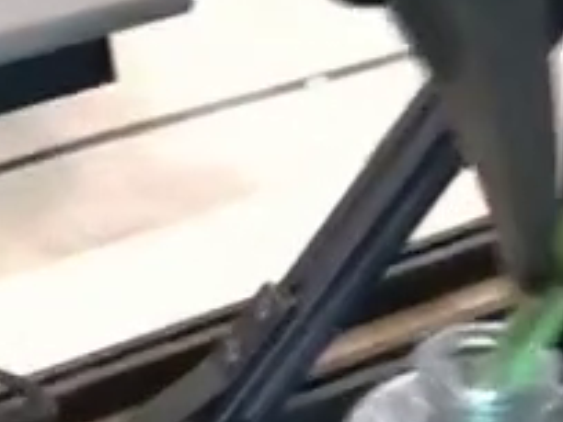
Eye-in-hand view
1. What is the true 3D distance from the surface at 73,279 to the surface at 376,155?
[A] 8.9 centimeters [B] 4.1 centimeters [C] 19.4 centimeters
C
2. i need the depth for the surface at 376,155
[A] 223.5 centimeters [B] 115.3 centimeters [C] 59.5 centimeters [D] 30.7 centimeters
D
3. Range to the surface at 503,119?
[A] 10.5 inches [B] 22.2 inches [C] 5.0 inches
C
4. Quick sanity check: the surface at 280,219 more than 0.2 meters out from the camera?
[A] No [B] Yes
B
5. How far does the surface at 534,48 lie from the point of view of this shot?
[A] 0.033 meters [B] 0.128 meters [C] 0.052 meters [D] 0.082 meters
B
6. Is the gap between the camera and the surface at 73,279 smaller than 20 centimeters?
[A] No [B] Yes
A
